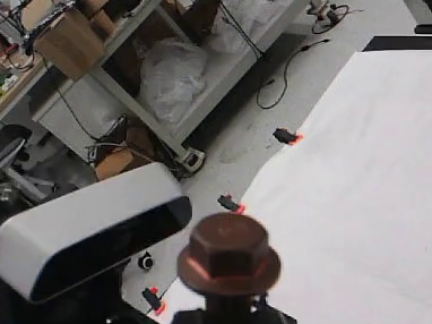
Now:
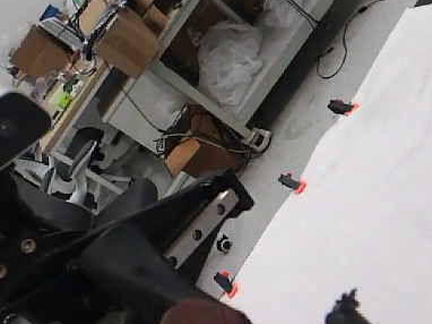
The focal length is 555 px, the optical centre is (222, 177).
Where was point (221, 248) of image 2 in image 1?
[142, 265]
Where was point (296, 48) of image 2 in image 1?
[239, 74]
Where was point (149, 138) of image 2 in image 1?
[81, 144]
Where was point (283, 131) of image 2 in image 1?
[217, 155]
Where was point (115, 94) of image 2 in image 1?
[50, 94]
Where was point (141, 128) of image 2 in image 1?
[73, 133]
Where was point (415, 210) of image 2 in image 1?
[350, 243]
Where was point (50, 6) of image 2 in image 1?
out of view
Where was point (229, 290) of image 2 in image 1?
[156, 307]
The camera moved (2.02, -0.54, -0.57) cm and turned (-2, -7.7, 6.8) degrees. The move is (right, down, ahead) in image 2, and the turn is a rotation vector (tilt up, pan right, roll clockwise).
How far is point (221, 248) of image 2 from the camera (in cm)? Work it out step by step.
In image 1: (142, 265)
Lens distortion: small
Corrected for the turn = (142, 265) rotated by (2, 7.7, -6.8) degrees = (227, 249)
Disparity in x = 227 - 221 = 6 px, too small to triangulate
Depth by eye ≈ 247.9 cm
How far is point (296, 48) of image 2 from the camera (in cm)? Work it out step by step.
In image 1: (239, 74)
Lens distortion: small
Corrected for the turn = (239, 74) rotated by (2, 7.7, -6.8) degrees = (301, 47)
Disparity in x = 301 - 296 = 5 px, too small to triangulate
Depth by eye ≈ 266.4 cm
